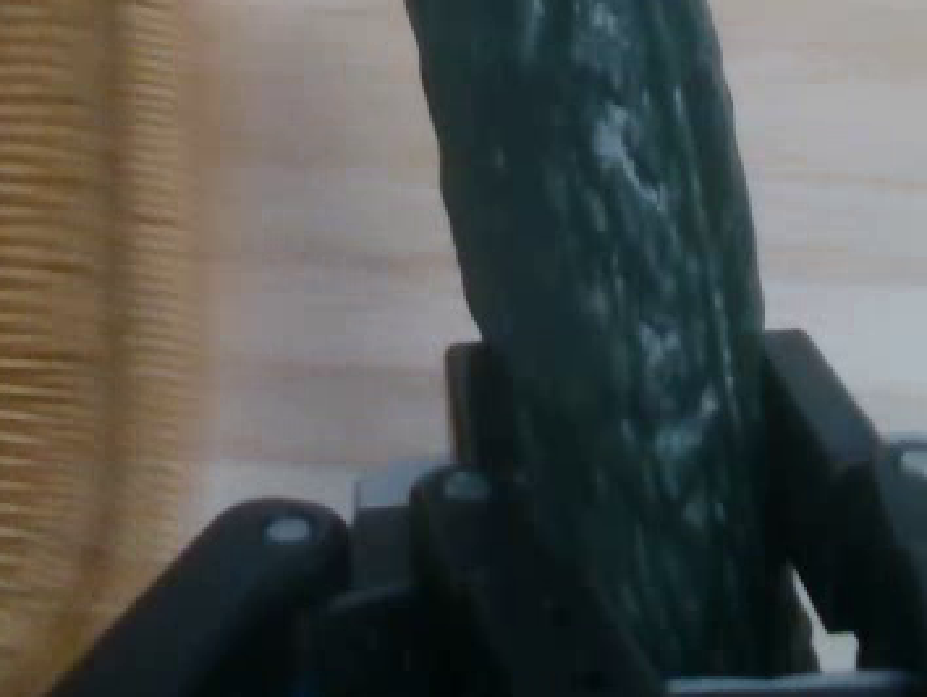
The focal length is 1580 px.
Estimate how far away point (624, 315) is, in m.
0.154
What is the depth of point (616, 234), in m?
0.154
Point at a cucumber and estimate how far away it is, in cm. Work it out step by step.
Location: (582, 195)
Endpoints: (439, 133), (720, 70)
Size in the image = √((720 − 439)² + (133 − 70)²) = 288 px
Actual size ≈ 3.0 cm
Depth = focal length × actual size / size in the image = 1580 × 3.0 / 288 = 16.5 cm
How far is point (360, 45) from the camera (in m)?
0.384
